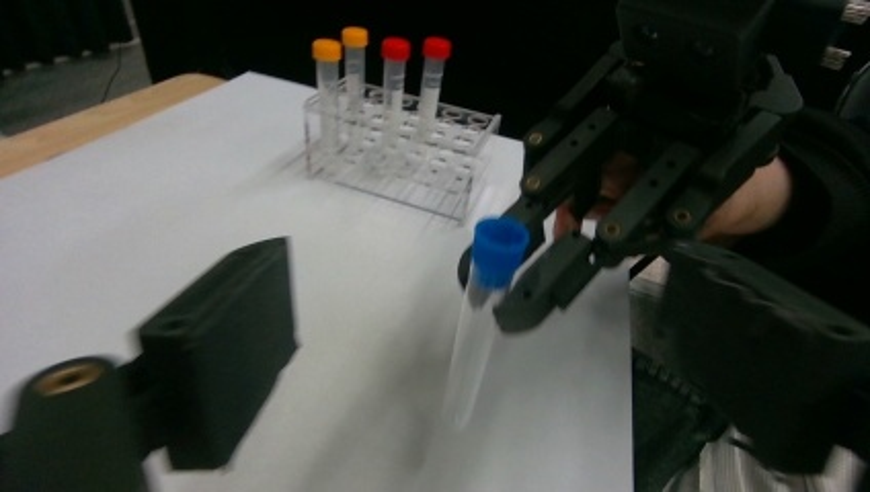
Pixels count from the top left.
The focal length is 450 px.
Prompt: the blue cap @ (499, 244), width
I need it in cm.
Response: 1.5 centimeters

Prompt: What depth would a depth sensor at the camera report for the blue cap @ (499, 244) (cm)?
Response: 13.9 centimeters

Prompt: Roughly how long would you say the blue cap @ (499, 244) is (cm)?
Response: 2.2 centimeters

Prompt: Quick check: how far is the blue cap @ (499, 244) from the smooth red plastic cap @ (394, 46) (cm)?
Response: 26.7 centimeters

